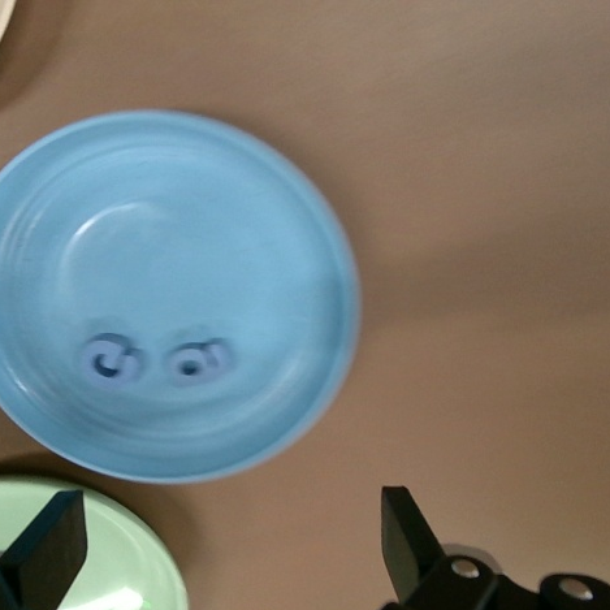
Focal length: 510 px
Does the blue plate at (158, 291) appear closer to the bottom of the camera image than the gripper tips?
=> No.
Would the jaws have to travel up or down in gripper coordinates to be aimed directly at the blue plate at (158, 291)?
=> Shift up.
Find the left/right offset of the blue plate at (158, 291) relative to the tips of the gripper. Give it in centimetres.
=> Roughly 4.7 centimetres to the left.
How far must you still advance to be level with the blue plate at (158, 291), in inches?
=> 4.5 inches from the fingertips.
